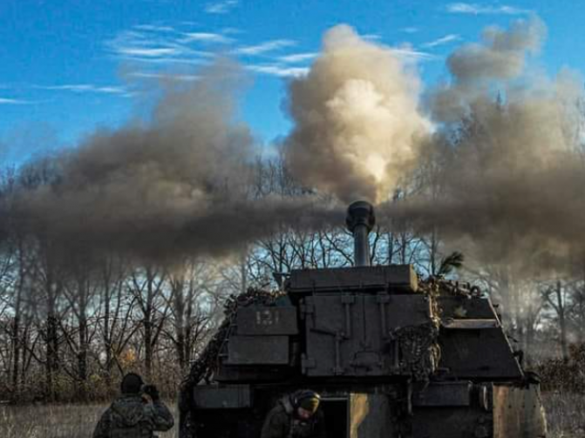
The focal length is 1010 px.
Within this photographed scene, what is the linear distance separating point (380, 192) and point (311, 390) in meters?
5.37

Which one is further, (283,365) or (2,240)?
(2,240)

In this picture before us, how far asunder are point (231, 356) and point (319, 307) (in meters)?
1.03

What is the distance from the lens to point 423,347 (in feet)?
33.1

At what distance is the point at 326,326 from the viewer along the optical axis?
10.5 metres

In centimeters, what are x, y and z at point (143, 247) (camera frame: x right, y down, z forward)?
(-239, 46, 1633)

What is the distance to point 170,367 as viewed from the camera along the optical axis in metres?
36.0

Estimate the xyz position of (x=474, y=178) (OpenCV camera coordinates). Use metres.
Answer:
(2.87, -0.64, 15.87)

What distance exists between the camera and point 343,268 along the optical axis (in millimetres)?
10593

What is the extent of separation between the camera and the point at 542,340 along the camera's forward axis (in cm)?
3759

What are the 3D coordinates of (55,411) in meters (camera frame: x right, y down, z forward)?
(-6.26, 5.08, 27.17)

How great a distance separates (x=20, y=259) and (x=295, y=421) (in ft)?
38.3

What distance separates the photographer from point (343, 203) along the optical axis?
14.6 meters

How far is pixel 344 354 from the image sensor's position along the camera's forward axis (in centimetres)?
1038

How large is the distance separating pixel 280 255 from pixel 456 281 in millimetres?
25226

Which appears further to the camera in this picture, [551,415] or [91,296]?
[91,296]

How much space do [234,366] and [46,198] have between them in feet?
22.4

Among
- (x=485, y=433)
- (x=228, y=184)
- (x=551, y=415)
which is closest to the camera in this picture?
(x=485, y=433)

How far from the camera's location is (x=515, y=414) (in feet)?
35.5

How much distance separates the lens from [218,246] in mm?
15851

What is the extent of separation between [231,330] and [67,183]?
666 cm

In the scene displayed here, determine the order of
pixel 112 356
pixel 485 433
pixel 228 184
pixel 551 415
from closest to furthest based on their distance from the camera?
pixel 485 433 < pixel 228 184 < pixel 551 415 < pixel 112 356

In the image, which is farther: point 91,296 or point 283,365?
point 91,296
